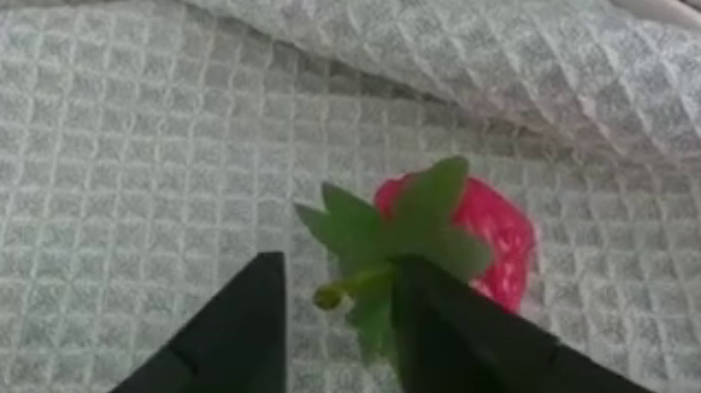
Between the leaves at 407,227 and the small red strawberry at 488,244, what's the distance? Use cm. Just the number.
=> 1.3
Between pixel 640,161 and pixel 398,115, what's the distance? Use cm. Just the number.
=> 4.9
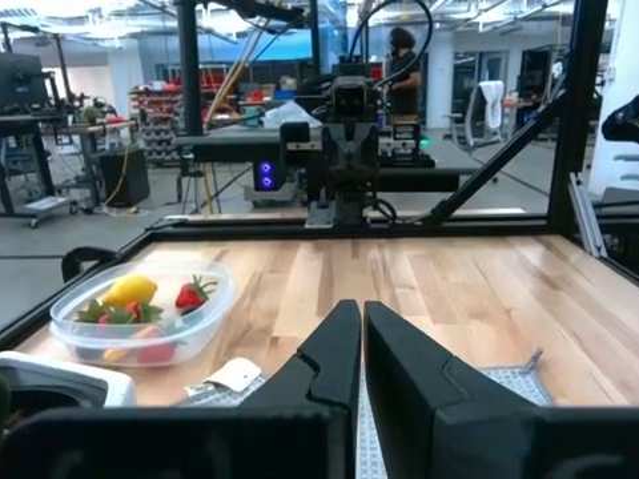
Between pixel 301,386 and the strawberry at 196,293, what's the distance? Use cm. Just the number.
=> 47.5
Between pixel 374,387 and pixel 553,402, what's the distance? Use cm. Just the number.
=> 40.3
